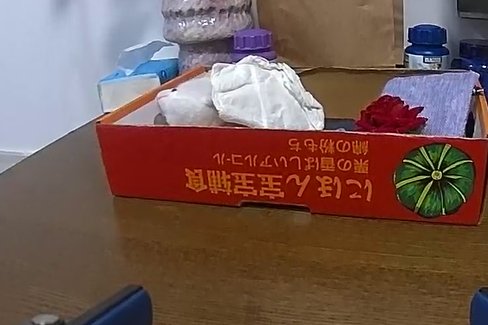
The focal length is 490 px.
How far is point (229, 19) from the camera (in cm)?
64.2
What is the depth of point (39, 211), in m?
0.403
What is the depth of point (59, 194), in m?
0.434
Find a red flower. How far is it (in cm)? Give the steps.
Pixel: (386, 114)
Edge pixels: (361, 113), (420, 114)
Apparent span = √((420 - 361)² + (114 - 113)²) = 59 px
Actual span ≈ 5.1 cm
Distance = focal length × actual span / apparent span = 490 × 5.1 / 59 = 42.4 cm
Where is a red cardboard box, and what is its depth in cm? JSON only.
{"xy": [353, 173], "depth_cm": 35.4}
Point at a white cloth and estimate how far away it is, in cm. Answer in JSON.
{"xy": [254, 93], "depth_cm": 42.9}
